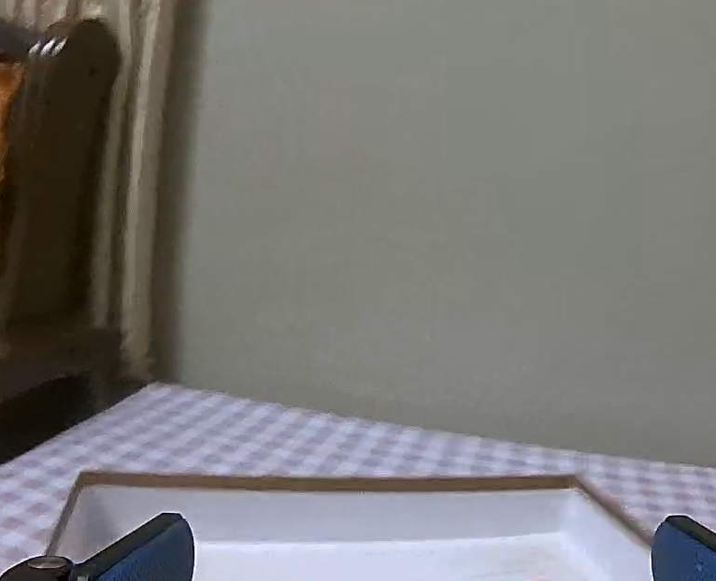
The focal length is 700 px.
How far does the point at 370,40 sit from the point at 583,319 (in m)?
0.37

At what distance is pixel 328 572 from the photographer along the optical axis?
38.8 centimetres

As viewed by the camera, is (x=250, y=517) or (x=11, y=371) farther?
(x=11, y=371)

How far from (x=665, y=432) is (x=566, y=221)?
0.775 feet

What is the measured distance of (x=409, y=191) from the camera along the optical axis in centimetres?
71.0

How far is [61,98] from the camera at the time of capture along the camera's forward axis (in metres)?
0.66

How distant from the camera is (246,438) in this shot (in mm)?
614

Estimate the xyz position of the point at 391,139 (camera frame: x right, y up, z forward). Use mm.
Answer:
(33, 156, 712)

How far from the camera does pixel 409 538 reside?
43.3 cm

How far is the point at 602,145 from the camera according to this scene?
2.133 ft

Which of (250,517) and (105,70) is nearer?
(250,517)

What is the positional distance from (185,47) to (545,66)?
0.41 m

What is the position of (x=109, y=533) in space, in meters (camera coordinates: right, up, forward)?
(-0.155, -0.145, 0.391)

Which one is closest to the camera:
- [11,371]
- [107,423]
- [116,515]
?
[116,515]

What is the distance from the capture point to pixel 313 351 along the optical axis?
2.471ft

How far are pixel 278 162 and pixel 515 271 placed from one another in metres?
0.28

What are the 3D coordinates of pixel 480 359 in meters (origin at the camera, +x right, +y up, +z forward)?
(0.124, -0.069, 0.700)

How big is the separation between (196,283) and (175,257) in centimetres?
4.2

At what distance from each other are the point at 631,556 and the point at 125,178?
629 millimetres

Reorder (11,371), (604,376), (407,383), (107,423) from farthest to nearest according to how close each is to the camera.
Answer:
1. (407,383)
2. (604,376)
3. (107,423)
4. (11,371)

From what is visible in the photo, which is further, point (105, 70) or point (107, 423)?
point (105, 70)

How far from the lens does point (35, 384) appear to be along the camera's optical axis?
590 mm

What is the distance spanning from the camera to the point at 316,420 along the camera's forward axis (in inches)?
27.02
